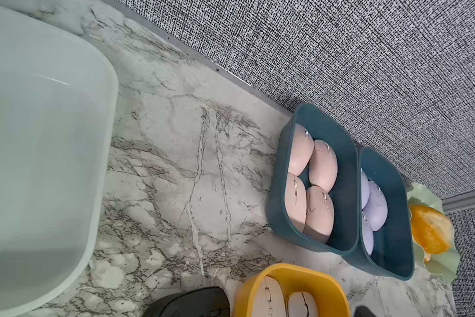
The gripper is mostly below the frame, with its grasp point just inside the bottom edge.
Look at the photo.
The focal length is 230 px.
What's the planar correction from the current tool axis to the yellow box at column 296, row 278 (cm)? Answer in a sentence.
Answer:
The gripper should go 4.5cm to the right and 15.8cm down.
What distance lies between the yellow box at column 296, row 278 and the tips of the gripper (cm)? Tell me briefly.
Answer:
23.3cm, roughly.
